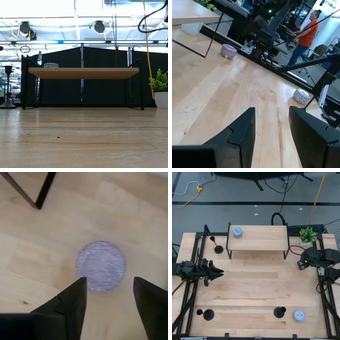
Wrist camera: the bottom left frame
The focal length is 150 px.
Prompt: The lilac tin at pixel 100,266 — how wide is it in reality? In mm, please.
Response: About 60mm

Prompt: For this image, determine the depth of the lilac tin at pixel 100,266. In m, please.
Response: About 0.186m

